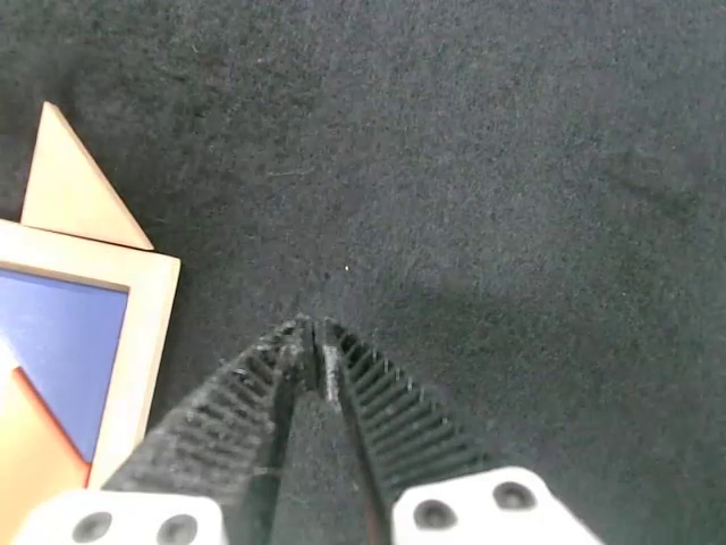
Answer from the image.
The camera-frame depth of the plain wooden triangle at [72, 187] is 6 inches.
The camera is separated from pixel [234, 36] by 6 inches.
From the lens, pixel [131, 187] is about 6 inches away.
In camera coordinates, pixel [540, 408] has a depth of 6 inches.
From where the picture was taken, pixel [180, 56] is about 6 inches away.
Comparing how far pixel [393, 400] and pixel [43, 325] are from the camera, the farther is pixel [43, 325].
